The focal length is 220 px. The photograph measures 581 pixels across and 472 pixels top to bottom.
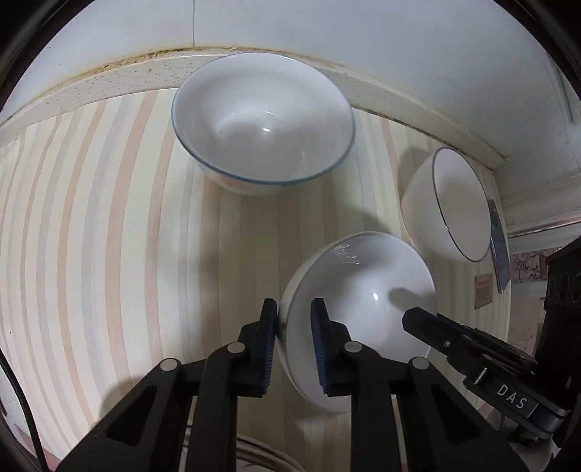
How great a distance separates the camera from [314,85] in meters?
0.141

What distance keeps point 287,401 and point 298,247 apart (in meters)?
0.131

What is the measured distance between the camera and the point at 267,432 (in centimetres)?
14.4

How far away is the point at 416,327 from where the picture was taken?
0.402 feet

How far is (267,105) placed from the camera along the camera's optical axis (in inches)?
6.76

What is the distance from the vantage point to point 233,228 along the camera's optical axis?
162 mm

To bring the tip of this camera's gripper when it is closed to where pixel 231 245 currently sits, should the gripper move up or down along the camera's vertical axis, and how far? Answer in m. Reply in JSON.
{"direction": "up", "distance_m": 0.034}

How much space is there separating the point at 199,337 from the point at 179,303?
0.029m

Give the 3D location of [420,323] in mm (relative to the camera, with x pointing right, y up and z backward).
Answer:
(83, -51, -120)

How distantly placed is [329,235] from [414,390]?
5.58 inches

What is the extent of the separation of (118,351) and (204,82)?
0.699ft

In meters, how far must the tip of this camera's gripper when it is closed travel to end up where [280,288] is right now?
0.036

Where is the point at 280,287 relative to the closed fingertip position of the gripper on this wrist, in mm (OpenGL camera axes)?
(-9, 3, -35)

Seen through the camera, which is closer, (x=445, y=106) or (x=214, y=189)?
(x=214, y=189)

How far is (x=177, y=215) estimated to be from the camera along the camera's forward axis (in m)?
0.152

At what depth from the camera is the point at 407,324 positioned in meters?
0.131

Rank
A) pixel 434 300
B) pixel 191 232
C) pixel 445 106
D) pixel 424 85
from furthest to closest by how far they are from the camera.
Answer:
pixel 445 106, pixel 424 85, pixel 191 232, pixel 434 300

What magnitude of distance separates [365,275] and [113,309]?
0.195 meters

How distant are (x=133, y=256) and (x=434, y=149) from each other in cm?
36.7

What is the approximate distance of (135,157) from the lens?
14.6 cm

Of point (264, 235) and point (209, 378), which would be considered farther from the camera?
point (264, 235)

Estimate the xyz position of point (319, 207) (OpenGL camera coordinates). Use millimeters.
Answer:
(23, 31, -184)

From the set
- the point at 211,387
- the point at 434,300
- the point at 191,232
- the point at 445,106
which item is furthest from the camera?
the point at 445,106

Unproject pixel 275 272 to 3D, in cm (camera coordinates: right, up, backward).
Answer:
(-1.3, -2.0, -16.6)

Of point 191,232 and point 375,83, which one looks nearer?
point 191,232

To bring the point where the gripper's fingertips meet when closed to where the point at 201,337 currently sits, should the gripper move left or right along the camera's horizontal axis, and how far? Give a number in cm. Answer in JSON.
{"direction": "left", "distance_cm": 6.6}

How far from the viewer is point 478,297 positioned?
23.6cm
